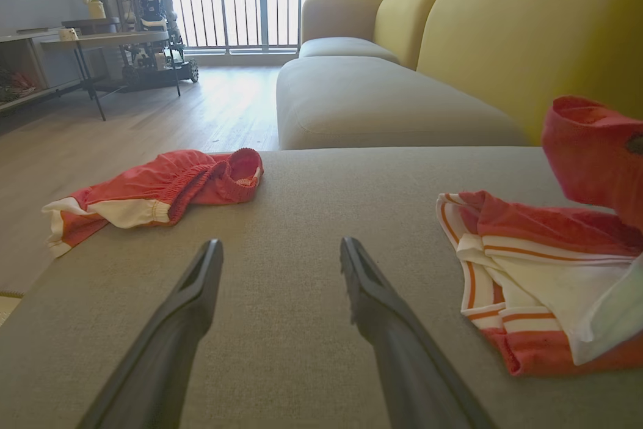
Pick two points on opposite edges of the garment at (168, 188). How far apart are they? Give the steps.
Actual size ≈ 25.1 cm
Endpoints: (51, 227), (261, 159)
Size in the image = √((261 - 51)² + (227 - 159)²) = 221 px
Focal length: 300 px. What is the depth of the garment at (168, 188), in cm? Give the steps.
Depth = focal length × actual size / size in the image = 300 × 25.1 / 221 = 34.1 cm
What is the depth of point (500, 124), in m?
0.711
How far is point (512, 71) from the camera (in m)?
0.784
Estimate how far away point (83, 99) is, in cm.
242.8
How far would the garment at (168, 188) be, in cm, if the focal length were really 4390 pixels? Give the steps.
Depth = focal length × actual size / size in the image = 4390 × 25.1 / 221 = 498.6 cm
